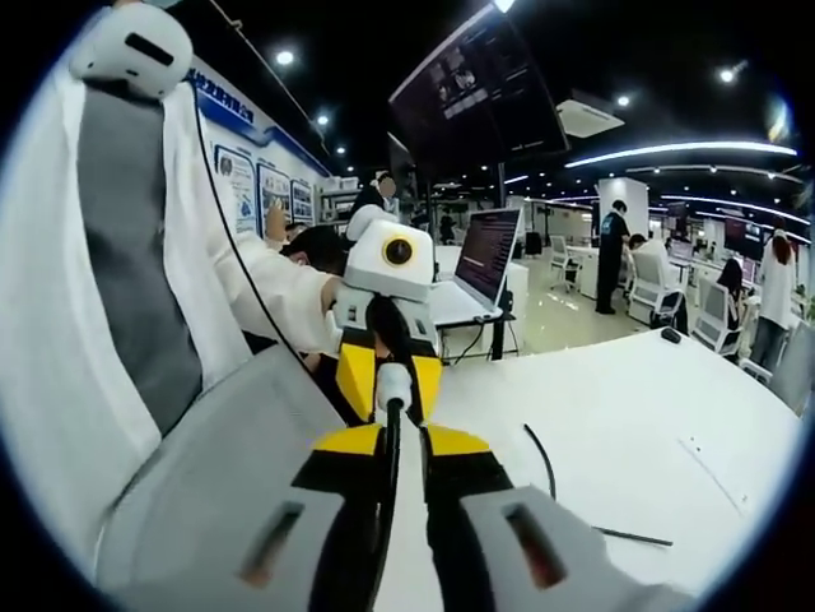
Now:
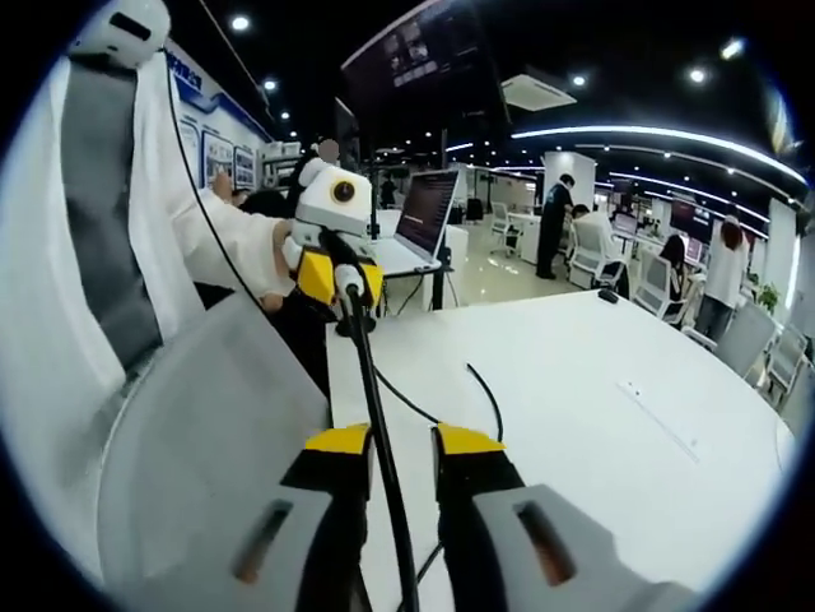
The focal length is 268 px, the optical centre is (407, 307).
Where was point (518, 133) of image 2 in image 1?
[572, 162]
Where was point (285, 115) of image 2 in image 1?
[341, 150]
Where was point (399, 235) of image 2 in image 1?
[458, 278]
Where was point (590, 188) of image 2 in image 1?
[644, 213]
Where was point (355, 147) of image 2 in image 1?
[412, 183]
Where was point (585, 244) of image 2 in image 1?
[643, 275]
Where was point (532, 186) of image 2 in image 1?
[589, 217]
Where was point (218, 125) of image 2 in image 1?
[273, 158]
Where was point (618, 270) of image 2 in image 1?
[676, 302]
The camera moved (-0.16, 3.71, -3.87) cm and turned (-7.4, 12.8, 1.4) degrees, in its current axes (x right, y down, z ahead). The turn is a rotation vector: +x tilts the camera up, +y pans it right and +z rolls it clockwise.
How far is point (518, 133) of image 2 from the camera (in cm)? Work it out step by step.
Match in image 1: (572, 162)
Lens distortion: too large to triangulate
Depth by eye: about 432.9 cm
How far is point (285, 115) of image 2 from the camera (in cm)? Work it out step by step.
Match in image 1: (341, 150)
Lens distortion: too large to triangulate
Depth by eye: about 326.9 cm
